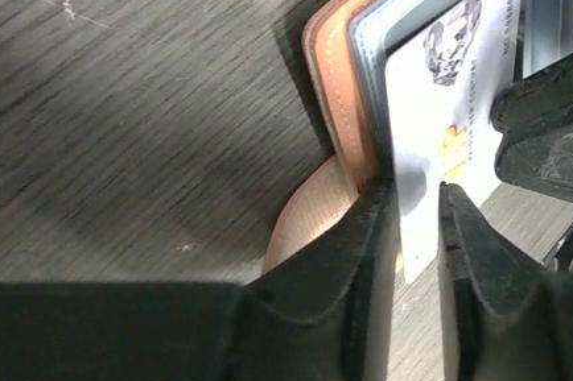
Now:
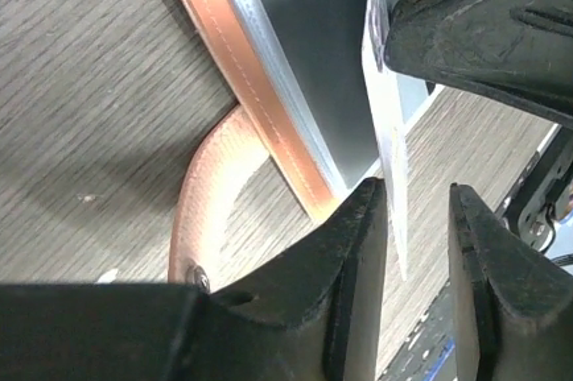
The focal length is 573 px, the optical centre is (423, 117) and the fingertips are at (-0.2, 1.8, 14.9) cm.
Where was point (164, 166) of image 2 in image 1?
[257, 219]
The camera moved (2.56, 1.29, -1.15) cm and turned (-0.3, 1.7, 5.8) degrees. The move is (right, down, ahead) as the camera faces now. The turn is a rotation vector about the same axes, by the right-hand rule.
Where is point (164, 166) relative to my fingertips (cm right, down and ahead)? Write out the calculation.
In image 1: (257, 219)
Lens distortion: small
With the camera's turn undone = (257, 219) rotated by (0.3, -1.7, -5.8) degrees = (250, 234)
Shift in x = 250 − 164 = 86 px
Pixels from centre = 250 − 423 = -173 px
Depth = (focal length × move right − pixels from centre × move ahead) ÷ shift = (573 × 2.56 − (-173) × (-1.15)) ÷ 86 = (1466.88 − 198.95) ÷ 86 = 1267.93 ÷ 86 = 14.7 cm
Right of the camera = (x − centre x) × depth ÷ focal length = (164 − 423) × 14.7 ÷ 573 = -6.6 cm
Down from the camera = (y − centre y) × depth ÷ focal length = (166 − 117) × 14.7 ÷ 573 = 1.3 cm
From the fingertips = (right, down, depth) − fingertips = (-6.6, 1.3, 14.7) − (-0.2, 1.8, 14.9) = (-6.4, -0.5, -0.2) cm
Is that point where the fingertips would close? no
